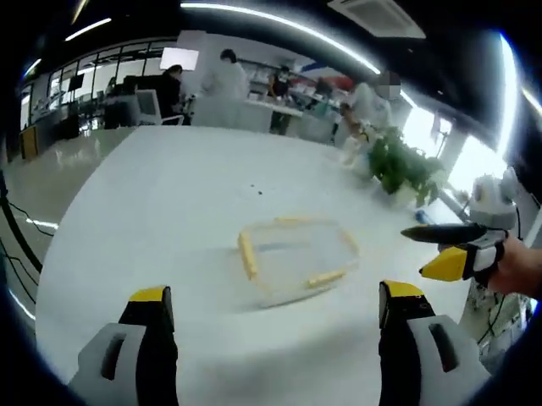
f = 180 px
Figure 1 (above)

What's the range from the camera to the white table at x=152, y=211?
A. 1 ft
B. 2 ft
A
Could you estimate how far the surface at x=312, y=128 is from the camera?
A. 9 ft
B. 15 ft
A
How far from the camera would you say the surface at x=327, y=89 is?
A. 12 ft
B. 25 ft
A
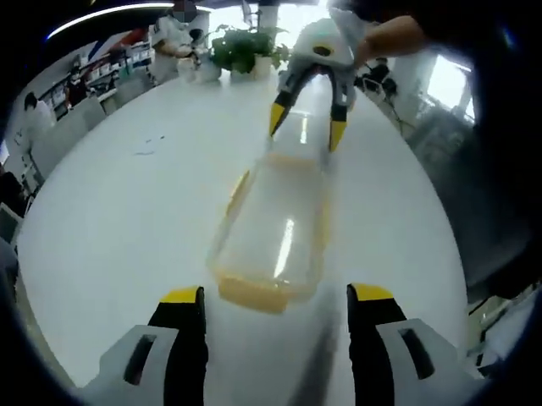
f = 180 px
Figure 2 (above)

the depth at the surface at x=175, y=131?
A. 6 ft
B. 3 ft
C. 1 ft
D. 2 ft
C
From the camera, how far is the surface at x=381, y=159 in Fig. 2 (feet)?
1 ft.
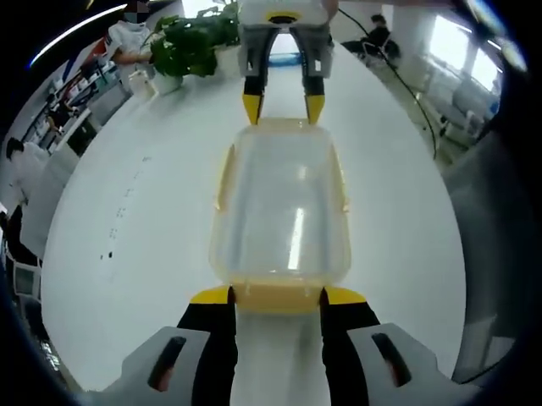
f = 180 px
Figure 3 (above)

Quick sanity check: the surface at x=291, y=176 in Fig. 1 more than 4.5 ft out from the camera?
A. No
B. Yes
A
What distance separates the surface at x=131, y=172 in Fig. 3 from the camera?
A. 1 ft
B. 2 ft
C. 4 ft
A
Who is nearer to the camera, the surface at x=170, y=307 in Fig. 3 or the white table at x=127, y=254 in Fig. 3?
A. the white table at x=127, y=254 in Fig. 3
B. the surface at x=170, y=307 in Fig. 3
B
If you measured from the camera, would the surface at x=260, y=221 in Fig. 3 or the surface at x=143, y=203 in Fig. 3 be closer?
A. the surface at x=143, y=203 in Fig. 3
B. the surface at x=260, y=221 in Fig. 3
B
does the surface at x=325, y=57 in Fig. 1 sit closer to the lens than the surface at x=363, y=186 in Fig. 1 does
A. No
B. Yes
A
